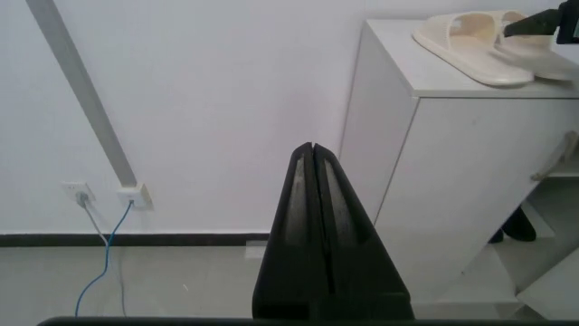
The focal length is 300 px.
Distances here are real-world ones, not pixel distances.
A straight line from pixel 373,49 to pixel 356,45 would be 10 centimetres long.
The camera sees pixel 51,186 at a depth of 86 centimetres.
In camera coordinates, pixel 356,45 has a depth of 59 centimetres.
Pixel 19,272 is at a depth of 100 centimetres.
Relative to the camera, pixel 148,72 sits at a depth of 62 centimetres.
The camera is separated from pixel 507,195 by 48 centimetres.
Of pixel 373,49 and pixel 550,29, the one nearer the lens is pixel 550,29.
